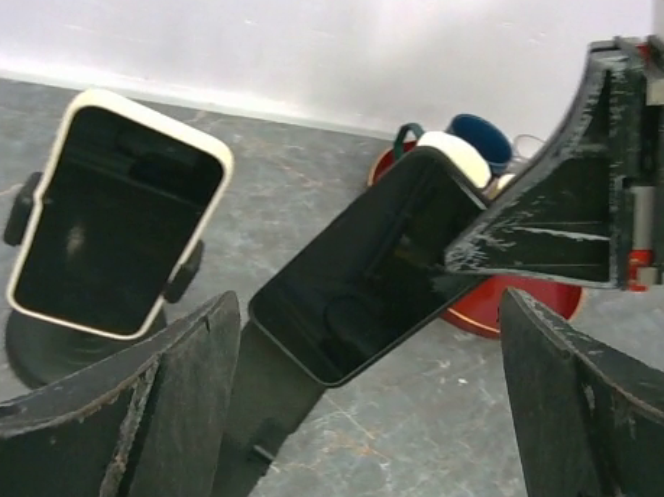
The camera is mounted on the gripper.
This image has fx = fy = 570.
In this image, the depth of pixel (441, 165) is roughly 27.4 centimeters.
Measured from the camera, pixel (51, 353) is 41.9 centimeters away.
Pixel (389, 376) lies at roughly 53.2 centimeters from the camera.
Between pixel (389, 376) and pixel (441, 165), the distance is 30.4 centimeters.
Straight-line distance, pixel (281, 100) to pixel (177, 272): 44.9 centimeters.
The depth of pixel (281, 100) is 71.5 centimeters.
From the viewpoint of this photo, pixel (434, 324) is 59.2 centimeters away.
